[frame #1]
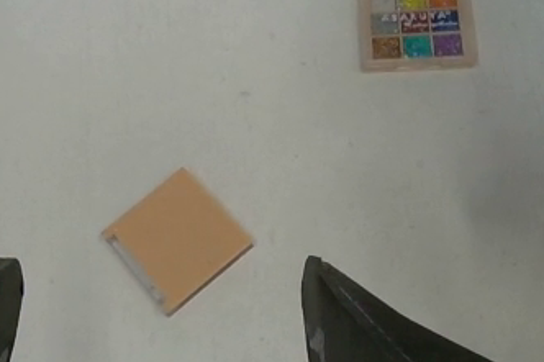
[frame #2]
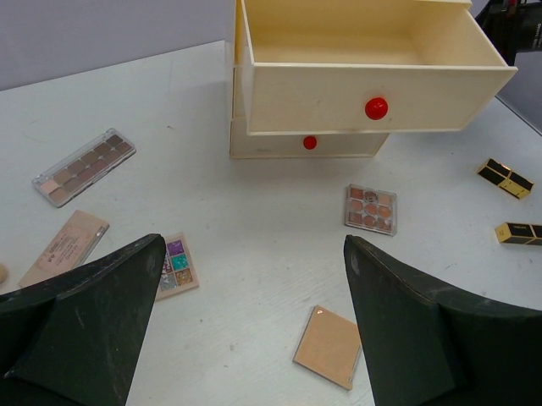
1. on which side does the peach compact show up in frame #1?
left
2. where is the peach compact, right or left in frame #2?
right
